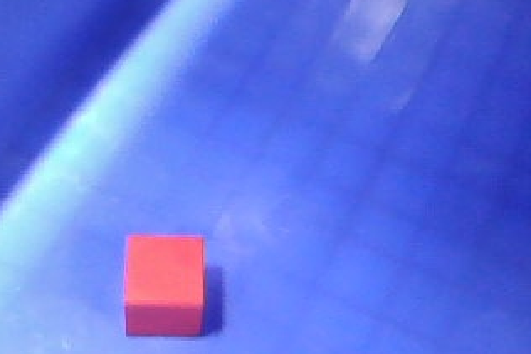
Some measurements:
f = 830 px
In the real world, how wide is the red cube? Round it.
4 cm
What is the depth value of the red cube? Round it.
37 cm
